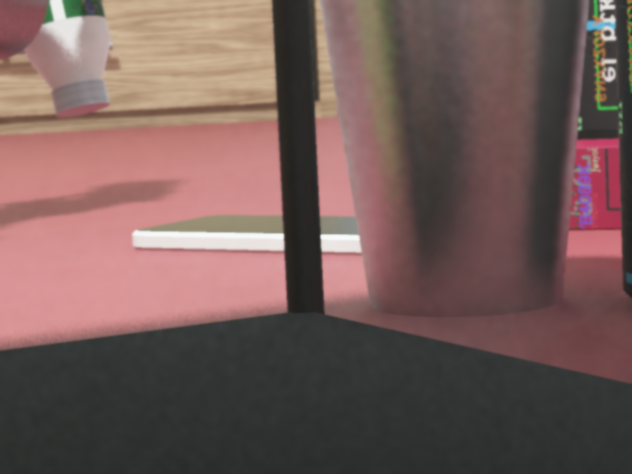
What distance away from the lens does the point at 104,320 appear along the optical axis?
1.915 feet

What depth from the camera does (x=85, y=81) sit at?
38.05 inches

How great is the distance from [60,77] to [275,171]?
0.261m

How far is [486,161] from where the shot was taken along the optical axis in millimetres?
545

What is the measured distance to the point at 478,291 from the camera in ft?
1.817

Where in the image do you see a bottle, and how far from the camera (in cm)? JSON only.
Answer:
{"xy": [73, 55], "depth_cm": 96.2}

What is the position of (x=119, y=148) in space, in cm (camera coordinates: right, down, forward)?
(-16.9, -7.6, 154.7)

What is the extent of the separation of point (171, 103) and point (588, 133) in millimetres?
1129

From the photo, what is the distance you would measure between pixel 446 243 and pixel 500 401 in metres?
0.164

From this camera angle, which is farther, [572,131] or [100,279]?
[100,279]

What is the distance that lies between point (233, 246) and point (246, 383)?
32.9 centimetres

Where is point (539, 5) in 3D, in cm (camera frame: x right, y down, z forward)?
(6.7, -7.0, 54.0)

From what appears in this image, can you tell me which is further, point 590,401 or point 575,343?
point 575,343

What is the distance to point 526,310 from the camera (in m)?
0.560

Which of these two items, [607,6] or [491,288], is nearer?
[491,288]

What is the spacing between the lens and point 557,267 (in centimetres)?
56.9

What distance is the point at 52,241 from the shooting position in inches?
32.67

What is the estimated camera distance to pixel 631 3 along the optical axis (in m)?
0.542
